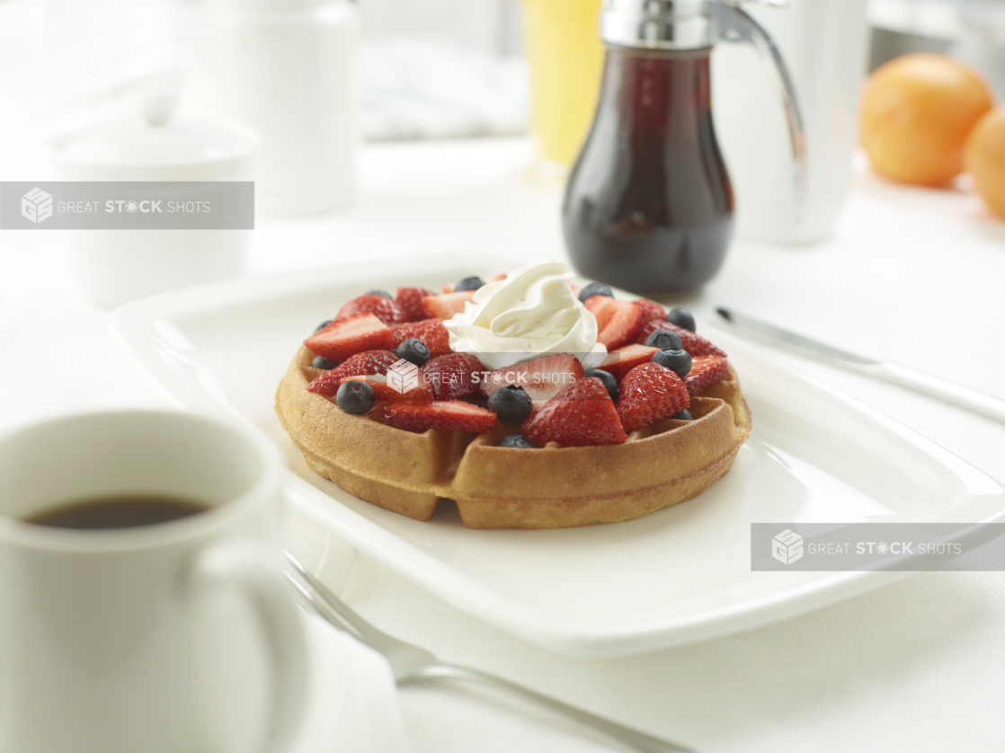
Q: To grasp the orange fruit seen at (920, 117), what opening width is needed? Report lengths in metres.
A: 0.070
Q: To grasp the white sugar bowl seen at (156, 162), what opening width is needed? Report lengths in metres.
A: 0.095
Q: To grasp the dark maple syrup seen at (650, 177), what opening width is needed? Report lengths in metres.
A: 0.074
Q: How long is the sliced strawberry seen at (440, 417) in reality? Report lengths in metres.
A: 0.039
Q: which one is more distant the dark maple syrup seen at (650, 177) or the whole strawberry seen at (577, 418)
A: dark maple syrup
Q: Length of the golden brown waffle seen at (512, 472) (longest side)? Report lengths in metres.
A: 0.150
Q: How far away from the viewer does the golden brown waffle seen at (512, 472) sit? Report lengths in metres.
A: 0.513
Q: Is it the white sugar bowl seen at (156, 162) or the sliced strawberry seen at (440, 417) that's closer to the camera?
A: sliced strawberry
